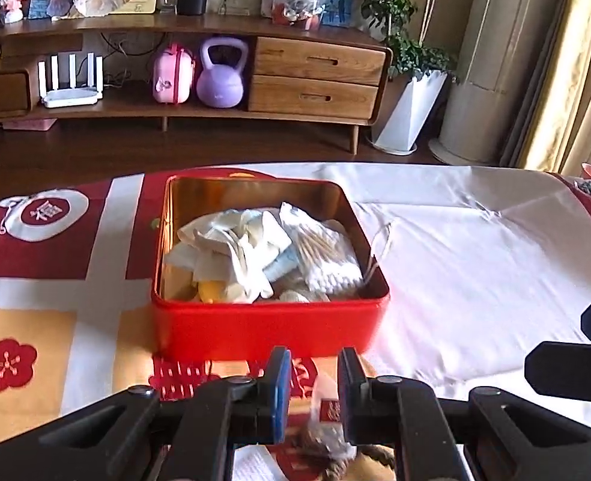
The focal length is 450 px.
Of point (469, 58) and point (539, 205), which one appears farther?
point (469, 58)

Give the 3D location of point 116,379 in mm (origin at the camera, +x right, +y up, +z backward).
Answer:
(-134, -102, -304)

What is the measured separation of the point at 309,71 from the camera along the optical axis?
156.5 cm

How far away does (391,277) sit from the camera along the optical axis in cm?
45.2

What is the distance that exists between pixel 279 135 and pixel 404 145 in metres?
0.536

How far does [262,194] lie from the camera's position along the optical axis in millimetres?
462

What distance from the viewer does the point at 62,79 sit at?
4.976ft

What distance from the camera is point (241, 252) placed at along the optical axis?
13.07 inches

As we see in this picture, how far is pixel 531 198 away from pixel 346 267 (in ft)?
1.306

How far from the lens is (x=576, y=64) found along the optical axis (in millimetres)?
1406

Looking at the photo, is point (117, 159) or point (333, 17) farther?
point (333, 17)

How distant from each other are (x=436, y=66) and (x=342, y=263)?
5.163 ft

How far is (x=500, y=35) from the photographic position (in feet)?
5.100

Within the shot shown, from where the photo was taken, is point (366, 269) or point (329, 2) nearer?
point (366, 269)

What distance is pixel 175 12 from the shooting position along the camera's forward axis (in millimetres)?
1577

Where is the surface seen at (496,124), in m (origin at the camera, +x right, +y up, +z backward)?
(0.854, 0.502, -1.746)

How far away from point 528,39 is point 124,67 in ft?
5.470

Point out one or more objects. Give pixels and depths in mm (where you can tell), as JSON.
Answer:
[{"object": "red tin", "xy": [271, 325], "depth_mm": 320}, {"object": "small clear packet", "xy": [330, 427]}]
